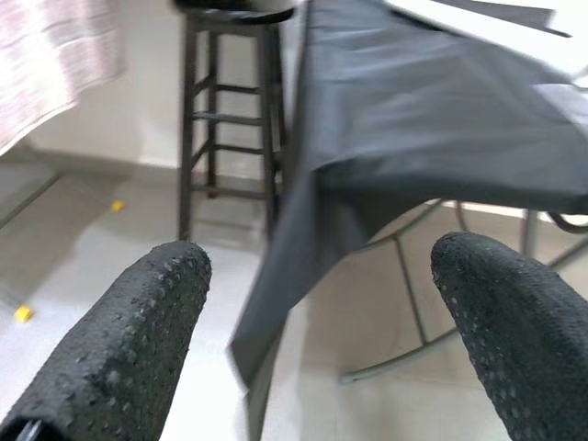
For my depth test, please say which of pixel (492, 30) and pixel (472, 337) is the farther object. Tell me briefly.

pixel (492, 30)

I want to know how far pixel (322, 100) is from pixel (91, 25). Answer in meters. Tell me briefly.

I get 0.697 m.

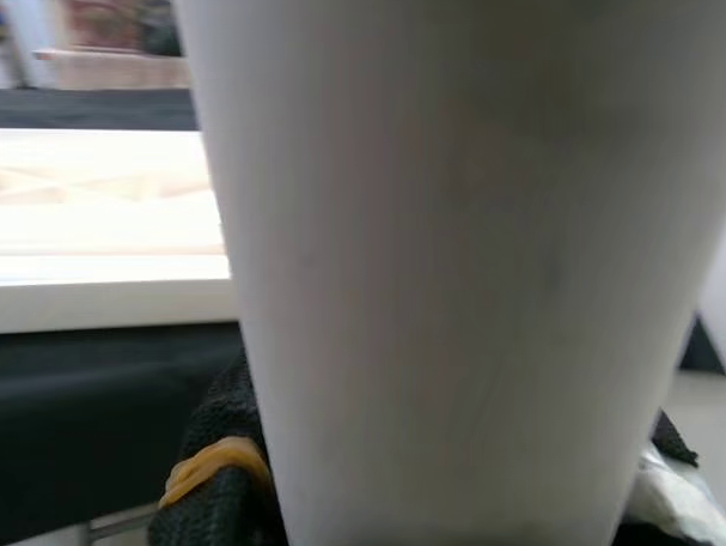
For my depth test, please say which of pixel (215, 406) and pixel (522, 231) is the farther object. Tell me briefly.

pixel (215, 406)

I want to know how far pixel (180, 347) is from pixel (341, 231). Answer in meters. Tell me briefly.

I get 0.274 m.

